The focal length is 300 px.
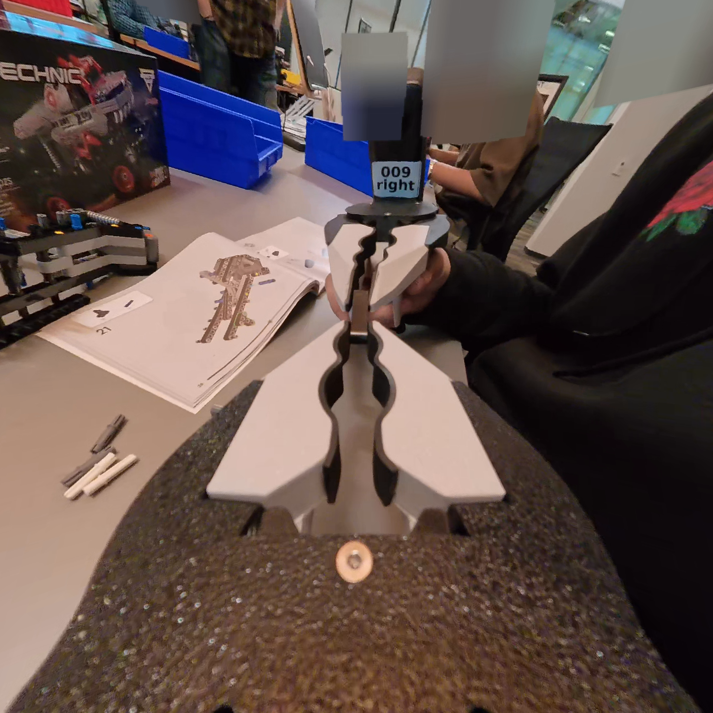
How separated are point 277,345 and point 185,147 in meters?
0.443

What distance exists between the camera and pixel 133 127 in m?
0.350

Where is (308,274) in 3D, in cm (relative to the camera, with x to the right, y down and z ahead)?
(-5.7, -9.7, 35.6)

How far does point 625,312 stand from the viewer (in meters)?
0.228

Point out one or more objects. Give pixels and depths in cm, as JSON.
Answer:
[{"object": "open instruction booklet", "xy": [169, 320], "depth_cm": 24.5}, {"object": "half-built chassis", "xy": [77, 247], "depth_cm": 22.3}]

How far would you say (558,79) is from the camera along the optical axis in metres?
1.345

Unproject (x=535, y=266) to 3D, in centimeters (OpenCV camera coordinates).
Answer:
(209.6, -105.8, 349.9)

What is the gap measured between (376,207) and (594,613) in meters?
0.258

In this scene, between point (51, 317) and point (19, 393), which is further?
point (51, 317)

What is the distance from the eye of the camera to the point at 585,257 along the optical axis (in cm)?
28.1

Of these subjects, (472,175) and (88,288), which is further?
(472,175)

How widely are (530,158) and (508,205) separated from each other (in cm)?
14.4

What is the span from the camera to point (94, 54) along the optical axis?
28.3cm

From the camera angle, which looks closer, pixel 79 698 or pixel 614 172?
pixel 79 698

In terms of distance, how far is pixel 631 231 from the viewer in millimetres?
259

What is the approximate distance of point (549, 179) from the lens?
1.079 m

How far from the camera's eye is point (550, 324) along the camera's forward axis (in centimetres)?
29.3

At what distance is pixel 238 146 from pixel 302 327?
0.382m
